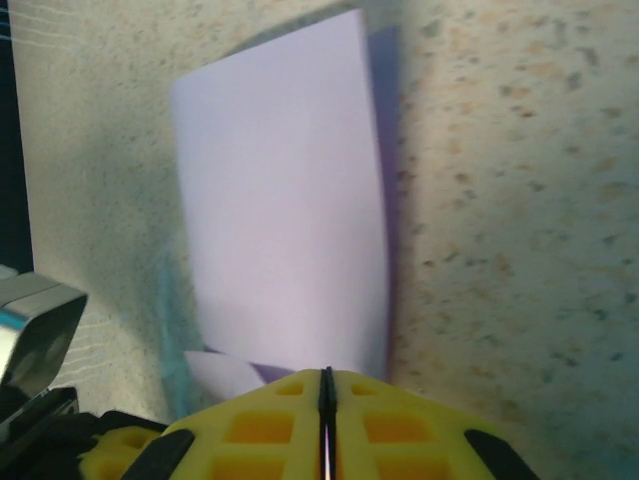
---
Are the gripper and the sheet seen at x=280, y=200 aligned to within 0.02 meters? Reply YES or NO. NO
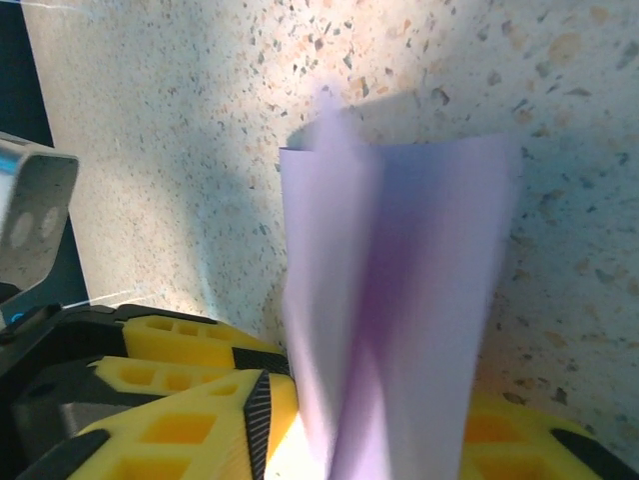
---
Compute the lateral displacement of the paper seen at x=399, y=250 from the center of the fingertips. right by 0.017 meters
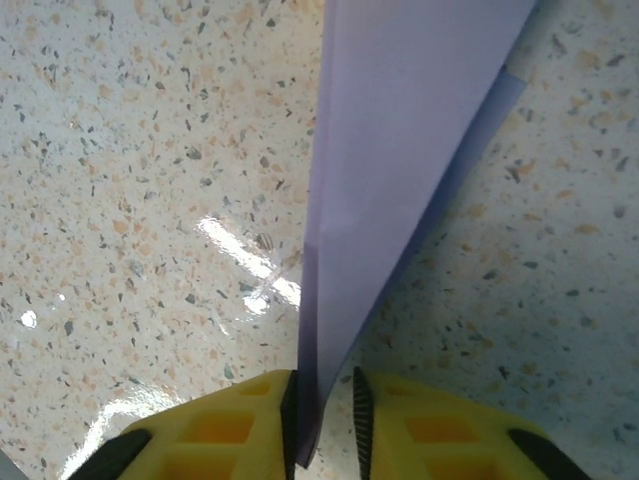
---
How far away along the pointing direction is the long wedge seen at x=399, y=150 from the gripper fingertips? 0.011 meters
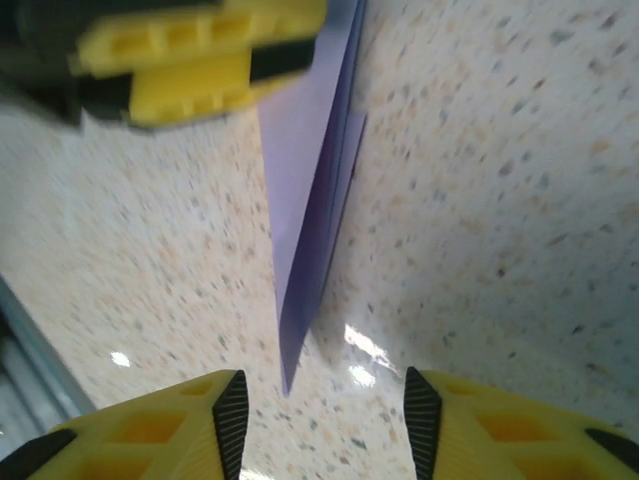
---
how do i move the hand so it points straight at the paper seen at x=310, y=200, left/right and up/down left by 0.006 meters / up by 0.025 meters
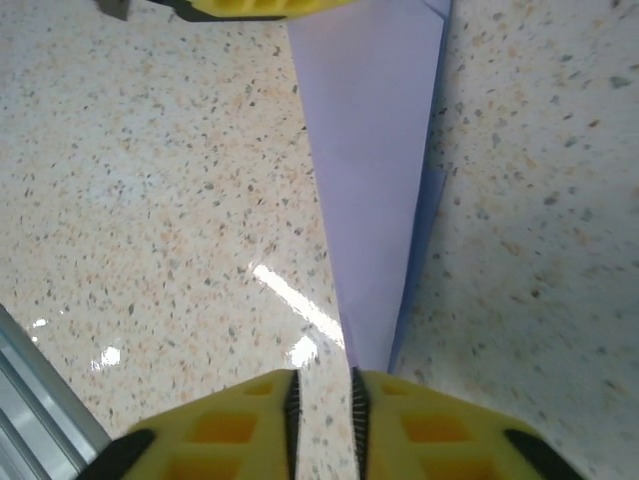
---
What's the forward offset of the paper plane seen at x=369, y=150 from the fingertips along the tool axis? 0.066 meters
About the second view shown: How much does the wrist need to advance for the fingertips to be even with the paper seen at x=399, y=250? 0.015 meters
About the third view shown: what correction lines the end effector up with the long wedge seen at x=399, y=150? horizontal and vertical right by 0.014 meters / up by 0.054 meters
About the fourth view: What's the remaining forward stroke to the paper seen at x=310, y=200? 0.062 meters
